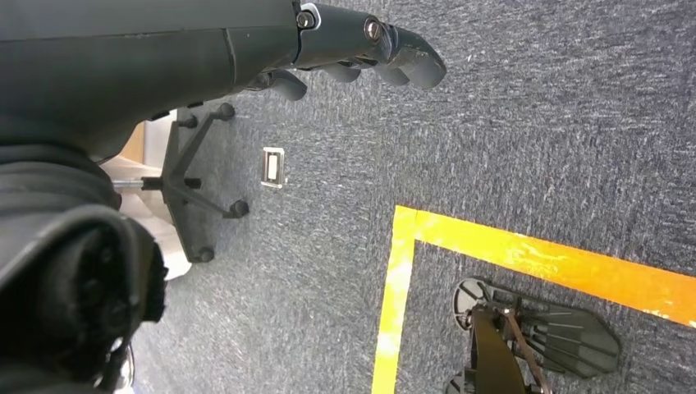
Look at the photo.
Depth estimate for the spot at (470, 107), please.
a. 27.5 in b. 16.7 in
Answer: b
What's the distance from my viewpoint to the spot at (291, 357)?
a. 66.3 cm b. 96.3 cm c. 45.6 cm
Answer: a
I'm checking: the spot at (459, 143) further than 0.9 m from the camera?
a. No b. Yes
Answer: a
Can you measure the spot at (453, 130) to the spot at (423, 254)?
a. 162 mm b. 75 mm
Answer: a
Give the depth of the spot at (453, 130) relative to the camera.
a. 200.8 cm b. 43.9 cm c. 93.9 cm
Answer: b
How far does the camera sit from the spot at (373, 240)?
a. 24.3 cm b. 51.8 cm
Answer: b
